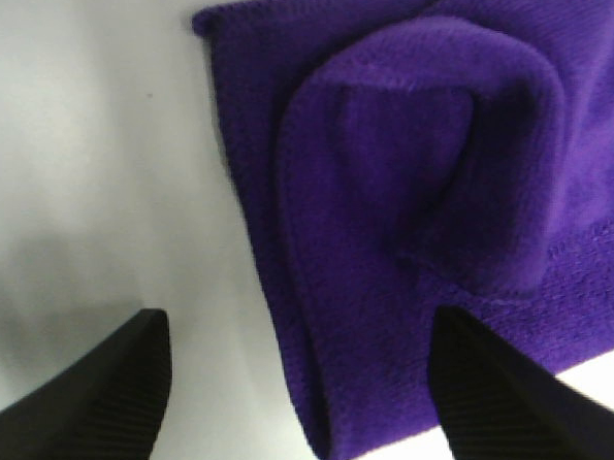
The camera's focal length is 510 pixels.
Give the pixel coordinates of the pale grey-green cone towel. I can't find the pale grey-green cone towel in this picture.
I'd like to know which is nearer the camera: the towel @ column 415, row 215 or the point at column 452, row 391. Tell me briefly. The point at column 452, row 391 is closest.
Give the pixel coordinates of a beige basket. I'd need a view that shows the beige basket, and this one doesn't.
